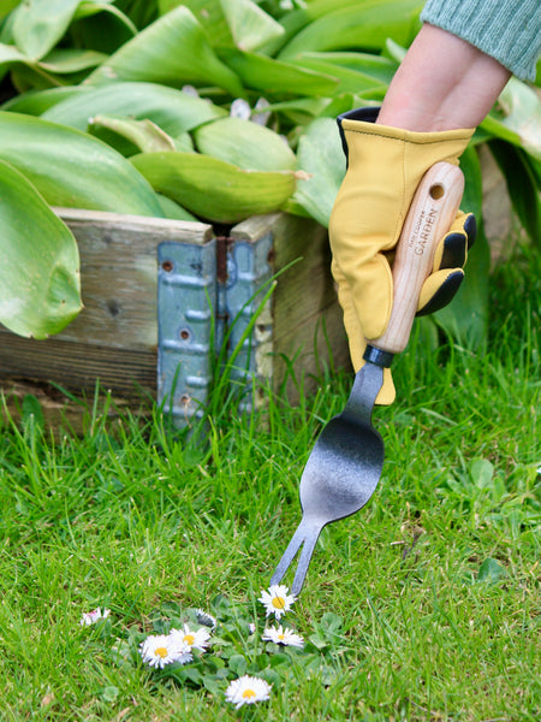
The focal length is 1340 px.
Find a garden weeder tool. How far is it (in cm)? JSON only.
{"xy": [354, 430], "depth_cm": 92.8}
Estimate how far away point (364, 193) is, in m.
0.917
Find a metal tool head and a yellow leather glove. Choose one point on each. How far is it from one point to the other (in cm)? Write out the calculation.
Metal tool head: at (338, 472), depth: about 92.9 cm
Yellow leather glove: at (381, 224), depth: about 92.1 cm
Gap in the image plane: about 17.3 cm
Depth gap = 92.9 - 92.1 = 0.8 cm
Total distance = sqrt(gap in the image plane^2 + depth gap^2) = sqrt(17.3^2 + 0.8^2) = 17.3 cm
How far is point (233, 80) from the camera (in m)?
1.168
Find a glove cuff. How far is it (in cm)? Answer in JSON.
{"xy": [398, 134], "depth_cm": 89.7}
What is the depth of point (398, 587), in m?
0.931
